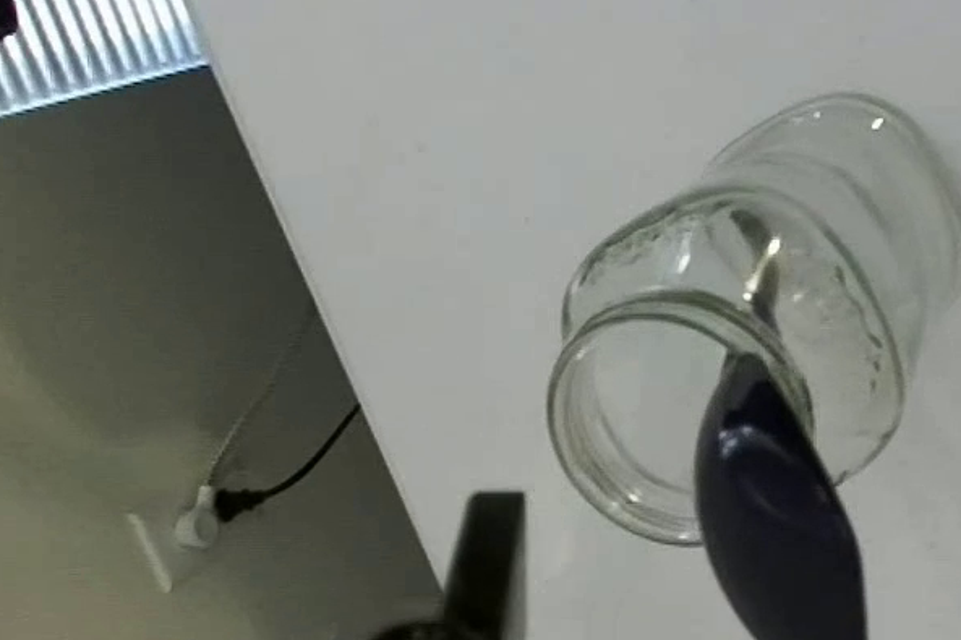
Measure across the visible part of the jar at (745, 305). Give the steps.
True size ≈ 7.8 cm
Edges: (667, 202), (866, 464)
Size in the image = √((866 - 667)² + (464 - 202)²) = 329 px
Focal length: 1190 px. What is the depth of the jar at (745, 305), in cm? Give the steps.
Depth = focal length × true size / size in the image = 1190 × 7.8 / 329 = 28.2 cm
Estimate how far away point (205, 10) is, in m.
0.48
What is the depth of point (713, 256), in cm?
27.0
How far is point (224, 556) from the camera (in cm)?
98.2
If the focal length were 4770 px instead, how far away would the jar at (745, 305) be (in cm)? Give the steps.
Depth = focal length × true size / size in the image = 4770 × 7.8 / 329 = 113.1 cm
